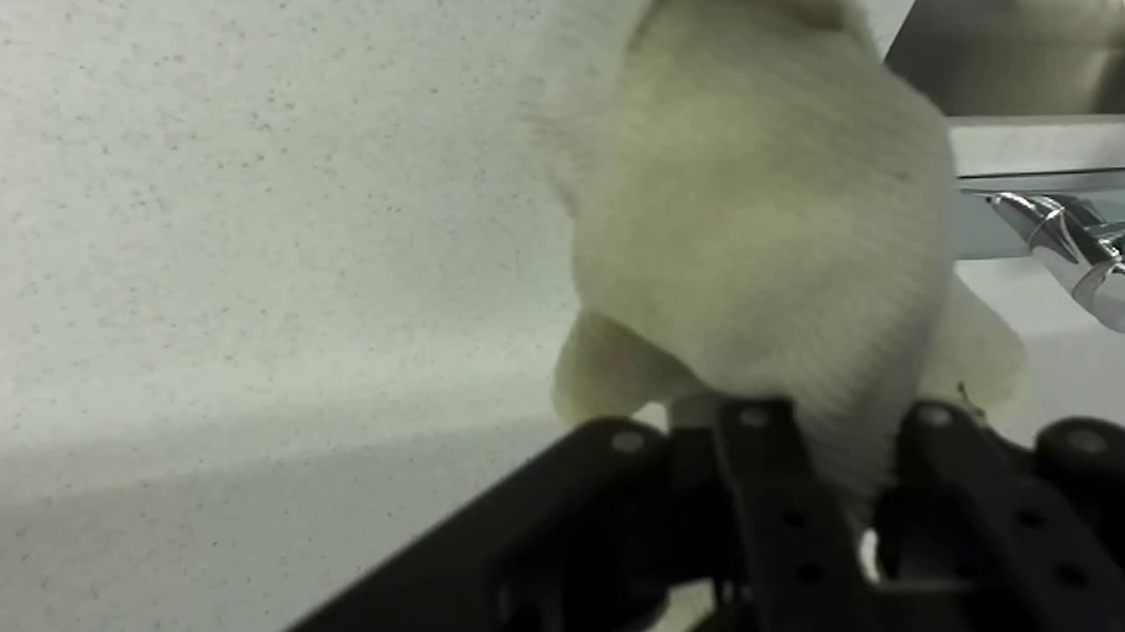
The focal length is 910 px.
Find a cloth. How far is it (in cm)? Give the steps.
Position in the image: (762, 209)
Edge pixels: (574, 287), (953, 159)
Size in the image = √((953 − 574)² + (287 − 159)²) = 400 px
Physical size ≈ 6.4 cm
Distance from the camera = focal length × physical size / size in the image = 910 × 6.4 / 400 = 14.6 cm
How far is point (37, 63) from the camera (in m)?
0.28
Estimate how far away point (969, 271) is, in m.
0.59
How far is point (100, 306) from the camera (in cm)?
35.9
